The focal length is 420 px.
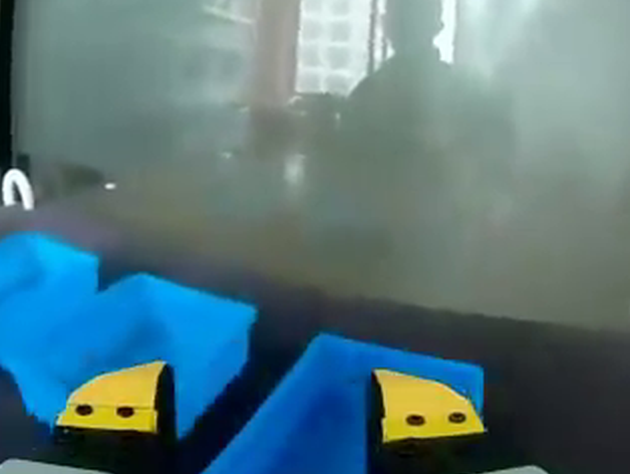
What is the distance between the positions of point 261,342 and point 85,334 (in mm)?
154

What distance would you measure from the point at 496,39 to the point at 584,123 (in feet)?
0.426

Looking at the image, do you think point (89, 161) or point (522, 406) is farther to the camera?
point (89, 161)

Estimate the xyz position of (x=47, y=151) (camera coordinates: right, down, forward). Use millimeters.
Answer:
(-481, -140, 646)

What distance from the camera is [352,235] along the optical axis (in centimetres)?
49.8

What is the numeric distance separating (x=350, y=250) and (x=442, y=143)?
6.44 inches

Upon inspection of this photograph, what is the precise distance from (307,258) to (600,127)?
37.5 centimetres

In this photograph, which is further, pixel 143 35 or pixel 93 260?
pixel 143 35

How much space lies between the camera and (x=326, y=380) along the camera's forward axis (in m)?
0.283

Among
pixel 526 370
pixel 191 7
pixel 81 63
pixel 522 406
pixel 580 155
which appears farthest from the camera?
pixel 81 63

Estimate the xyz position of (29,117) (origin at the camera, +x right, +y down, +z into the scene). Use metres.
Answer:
(-0.532, -0.206, 0.640)

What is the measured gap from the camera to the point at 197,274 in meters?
0.481

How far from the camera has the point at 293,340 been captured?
0.381 metres

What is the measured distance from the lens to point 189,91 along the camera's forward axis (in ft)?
1.668

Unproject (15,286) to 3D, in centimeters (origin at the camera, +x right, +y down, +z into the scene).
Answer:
(-30.9, 6.4, 36.4)

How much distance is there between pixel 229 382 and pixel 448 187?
0.973 ft

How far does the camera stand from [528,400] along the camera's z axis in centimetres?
30.4

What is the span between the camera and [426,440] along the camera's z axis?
0.078m

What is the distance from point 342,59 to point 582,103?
10.58 inches

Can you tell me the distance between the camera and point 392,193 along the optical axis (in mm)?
467

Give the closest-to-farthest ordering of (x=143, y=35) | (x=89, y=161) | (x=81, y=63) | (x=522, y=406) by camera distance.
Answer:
1. (x=522, y=406)
2. (x=143, y=35)
3. (x=81, y=63)
4. (x=89, y=161)

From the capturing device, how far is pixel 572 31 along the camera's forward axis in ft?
1.125
